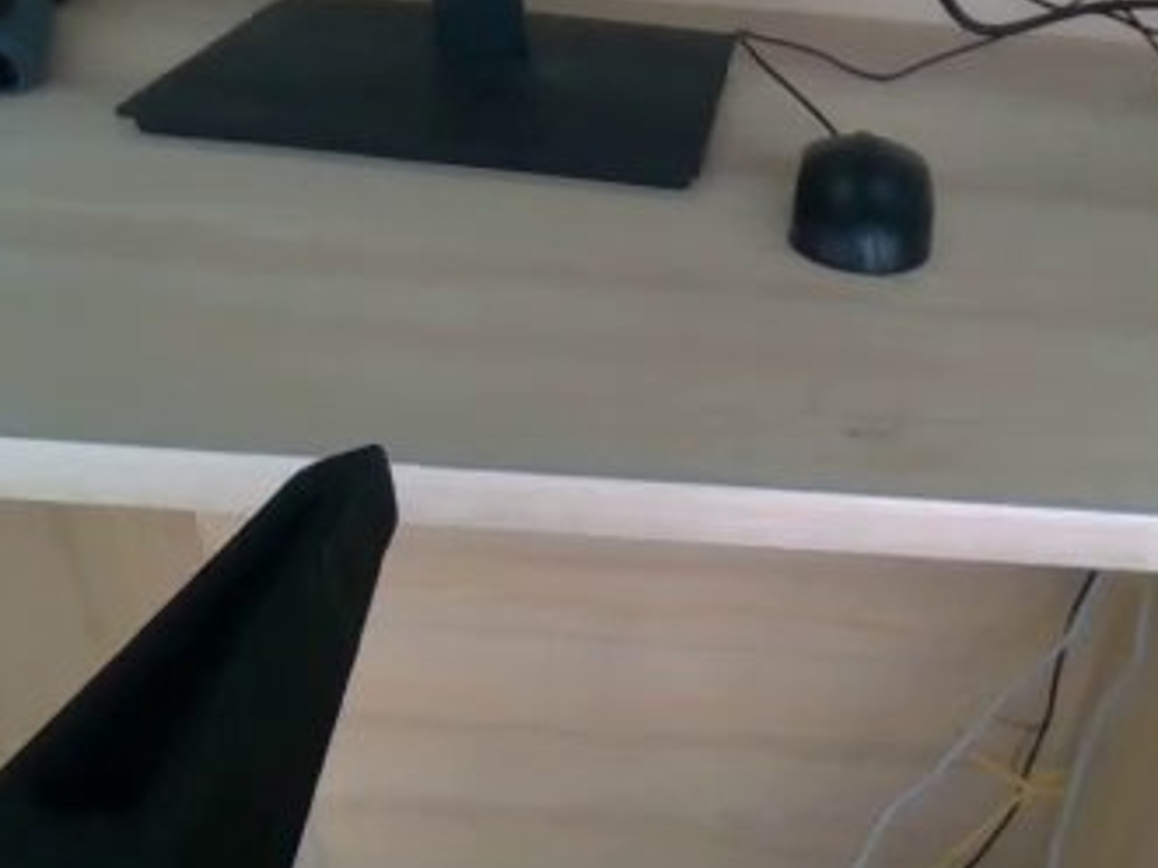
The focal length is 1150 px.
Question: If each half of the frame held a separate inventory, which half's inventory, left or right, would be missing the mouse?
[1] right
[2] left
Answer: [2] left

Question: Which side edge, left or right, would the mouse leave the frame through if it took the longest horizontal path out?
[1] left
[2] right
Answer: [1] left

